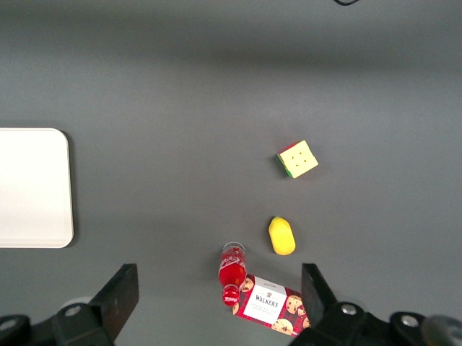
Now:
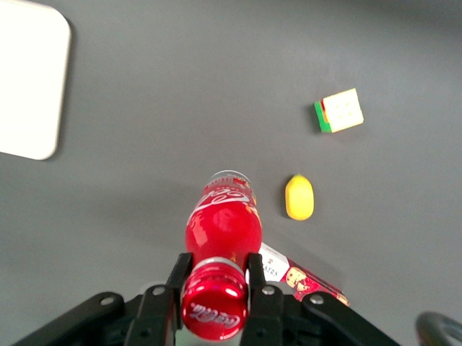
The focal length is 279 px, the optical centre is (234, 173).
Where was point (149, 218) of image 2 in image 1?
[160, 277]
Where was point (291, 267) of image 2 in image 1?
[288, 296]
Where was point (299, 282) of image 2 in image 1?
[299, 308]
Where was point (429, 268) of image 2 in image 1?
[414, 271]
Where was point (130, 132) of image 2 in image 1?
[130, 210]
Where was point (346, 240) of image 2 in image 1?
[332, 261]
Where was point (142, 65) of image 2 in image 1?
[129, 154]
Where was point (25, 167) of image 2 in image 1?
[51, 255]
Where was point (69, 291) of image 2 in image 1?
out of view
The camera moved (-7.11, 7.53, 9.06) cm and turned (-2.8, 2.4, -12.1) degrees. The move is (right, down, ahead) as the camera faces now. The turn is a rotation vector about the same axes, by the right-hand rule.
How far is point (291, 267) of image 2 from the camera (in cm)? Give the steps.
Same point in image 1: (288, 296)
Lens distortion: small
Corrected for the turn = (288, 296) rotated by (2.8, -2.4, 12.1) degrees = (250, 287)
Parallax in x = 250 − 291 = -41 px
Pixels from centre = 250 − 234 = 16 px
Depth = (focal length × move right − pixels from centre × move ahead) ÷ parallax = (279 × (-7.11) − 16 × 9.06) ÷ (-41) = (-1983.69 − 144.96) ÷ (-41) = -2128.65 ÷ (-41) = 51.9 cm
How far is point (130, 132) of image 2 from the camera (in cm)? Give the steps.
Same point in image 1: (130, 210)
Lens distortion: small
Corrected for the turn = (130, 210) rotated by (2.8, -2.4, 12.1) degrees = (113, 173)
Parallax in y = 173 − 132 = 41 px
Pixels from centre = 173 − 173 = 0 px
Depth = (focal length × move down − pixels from centre × move ahead) ÷ parallax = (279 × 7.53 − 0 × 9.06) ÷ 41 = (2100.87 − 0) ÷ 41 = 2100.87 ÷ 41 = 51.2 cm
